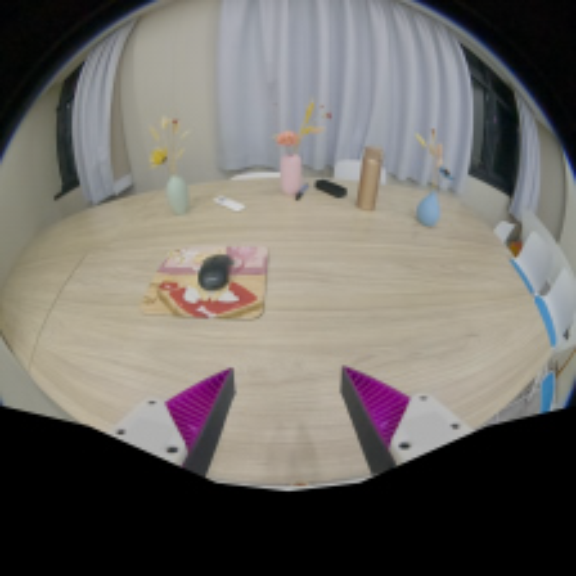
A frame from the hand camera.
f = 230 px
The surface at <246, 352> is 0 centimetres above the tabletop.
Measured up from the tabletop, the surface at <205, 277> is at 3 centimetres.
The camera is 31 centimetres above the tabletop.
